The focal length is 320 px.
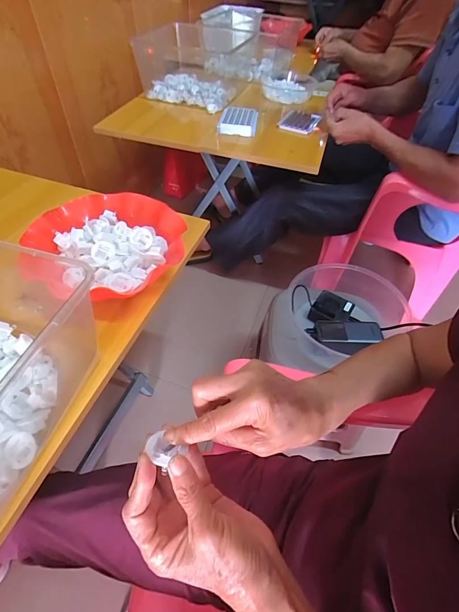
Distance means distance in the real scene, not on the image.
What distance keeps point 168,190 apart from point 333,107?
0.92m

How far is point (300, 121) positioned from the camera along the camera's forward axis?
0.93 m

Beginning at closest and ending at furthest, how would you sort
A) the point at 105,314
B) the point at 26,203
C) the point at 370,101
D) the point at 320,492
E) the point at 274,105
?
the point at 320,492 < the point at 105,314 < the point at 26,203 < the point at 370,101 < the point at 274,105

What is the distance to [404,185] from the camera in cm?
72.2

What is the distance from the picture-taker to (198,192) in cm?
148.3

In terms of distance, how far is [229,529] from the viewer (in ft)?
0.75

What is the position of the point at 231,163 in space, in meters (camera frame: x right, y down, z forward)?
(0.005, -0.425, 0.955)

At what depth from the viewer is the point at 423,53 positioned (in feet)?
3.72

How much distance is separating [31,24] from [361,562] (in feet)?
4.08

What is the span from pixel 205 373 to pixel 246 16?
1.59 m

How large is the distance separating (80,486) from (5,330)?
0.740ft

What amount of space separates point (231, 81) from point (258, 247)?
625 millimetres

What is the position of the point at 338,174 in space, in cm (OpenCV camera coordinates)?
(36.2, -43.9, 107.2)

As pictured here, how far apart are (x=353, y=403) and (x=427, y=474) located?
0.237ft

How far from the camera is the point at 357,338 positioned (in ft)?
2.08

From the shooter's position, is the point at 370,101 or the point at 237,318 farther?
the point at 237,318

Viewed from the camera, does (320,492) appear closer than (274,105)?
Yes

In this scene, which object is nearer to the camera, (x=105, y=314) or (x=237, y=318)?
(x=105, y=314)

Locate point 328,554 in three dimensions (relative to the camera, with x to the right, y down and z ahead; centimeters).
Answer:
(9.2, 23.1, 30.4)

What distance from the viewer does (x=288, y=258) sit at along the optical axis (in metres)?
1.27

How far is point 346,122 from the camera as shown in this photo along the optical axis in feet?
2.54

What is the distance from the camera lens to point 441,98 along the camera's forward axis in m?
0.70

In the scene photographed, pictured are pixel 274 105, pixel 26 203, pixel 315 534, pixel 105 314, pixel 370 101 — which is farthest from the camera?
pixel 274 105
